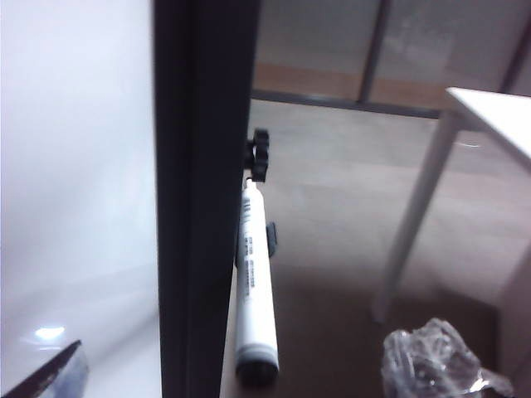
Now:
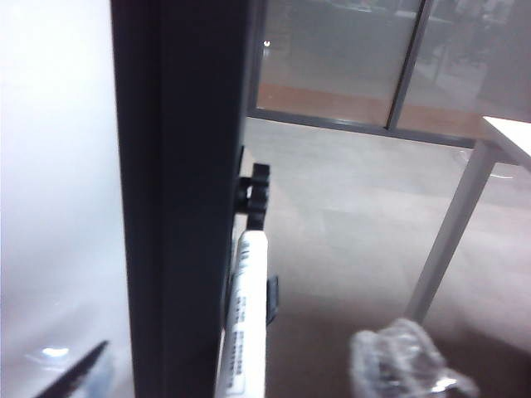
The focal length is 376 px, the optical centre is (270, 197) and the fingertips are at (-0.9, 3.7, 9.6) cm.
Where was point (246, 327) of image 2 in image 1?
[254, 258]
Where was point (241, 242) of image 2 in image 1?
[243, 197]
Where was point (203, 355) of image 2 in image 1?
[218, 287]
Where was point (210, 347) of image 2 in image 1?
[224, 280]
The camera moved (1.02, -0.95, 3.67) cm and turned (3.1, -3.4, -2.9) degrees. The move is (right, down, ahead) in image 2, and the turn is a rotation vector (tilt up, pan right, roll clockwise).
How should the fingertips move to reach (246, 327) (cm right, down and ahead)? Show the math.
Match in image 1: (254, 258)
Lens distortion: small
Without the rotation = (254, 258) rotated by (-3.1, 3.4, 2.9) degrees = (273, 279)
Shift in y = 279 - 327 = -48 px
Pixels from centre = 279 - 197 = 82 px
Depth = (focal length · move down - pixels from centre · move ahead) / shift = (376 · (-0.95) - 82 · 3.67) / (-48) = (-357.2 - 300.94) / (-48) = -658.14 / (-48) = 13.7 cm
Right of the camera = (x - centre x) · depth / focal length = (246 - 270) · 13.7 / 376 = -0.9 cm
Down from the camera = (y - centre y) · depth / focal length = (327 - 197) · 13.7 / 376 = 4.7 cm
From the fingertips = (right, down, depth) - fingertips = (-0.9, 4.7, 13.7) - (-0.9, 3.7, 9.6) = (0.0, 1.0, 4.1) cm
Would the fingertips close on that exact spot? no
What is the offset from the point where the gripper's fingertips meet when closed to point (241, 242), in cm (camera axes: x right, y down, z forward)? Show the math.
Match in image 1: (243, 197)
Lens distortion: small
Without the rotation = (243, 197) rotated by (-3.1, 3.4, 2.9) degrees = (265, 217)
Shift in y = 217 - 242 = -25 px
Pixels from centre = 217 - 197 = 20 px
Depth = (focal length · move down - pixels from centre · move ahead) / shift = (376 · (-0.95) - 20 · 3.67) / (-25) = (-357.2 - 73.4) / (-25) = -430.6 / (-25) = 17.2 cm
Right of the camera = (x - centre x) · depth / focal length = (241 - 270) · 17.2 / 376 = -1.3 cm
Down from the camera = (y - centre y) · depth / focal length = (242 - 197) · 17.2 / 376 = 2.1 cm
From the fingertips = (right, down, depth) - fingertips = (-1.3, 2.1, 17.2) - (-0.9, 3.7, 9.6) = (-0.4, -1.6, 7.6) cm
Would the fingertips close on that exact spot? no
